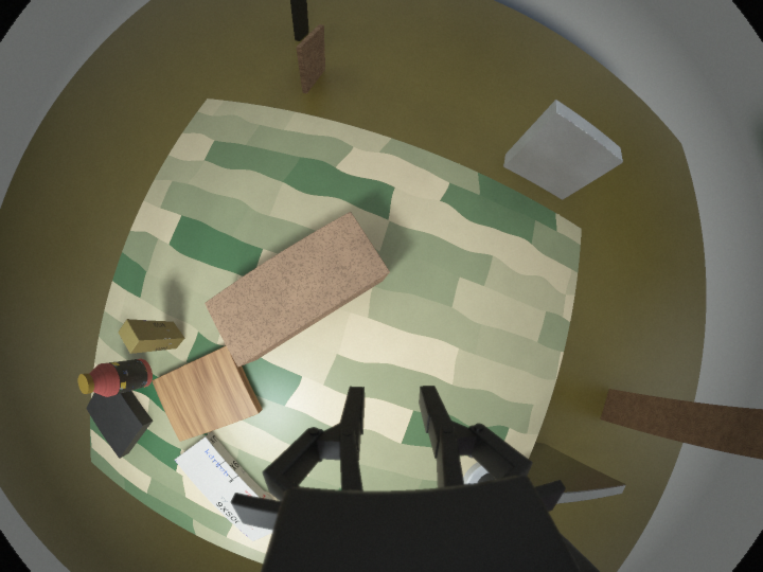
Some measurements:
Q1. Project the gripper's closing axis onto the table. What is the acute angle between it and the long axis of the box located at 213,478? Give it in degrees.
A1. 52

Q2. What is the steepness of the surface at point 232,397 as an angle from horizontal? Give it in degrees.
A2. 0

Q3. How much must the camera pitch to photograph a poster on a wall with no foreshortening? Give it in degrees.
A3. 80

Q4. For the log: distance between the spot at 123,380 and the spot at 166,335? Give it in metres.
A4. 0.12

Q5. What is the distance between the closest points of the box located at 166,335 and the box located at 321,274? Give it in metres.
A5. 0.10

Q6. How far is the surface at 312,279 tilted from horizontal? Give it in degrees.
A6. 0

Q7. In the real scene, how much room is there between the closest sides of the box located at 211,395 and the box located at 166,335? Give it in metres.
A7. 0.03

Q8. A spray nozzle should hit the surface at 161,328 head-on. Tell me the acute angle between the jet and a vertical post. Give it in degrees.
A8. 90

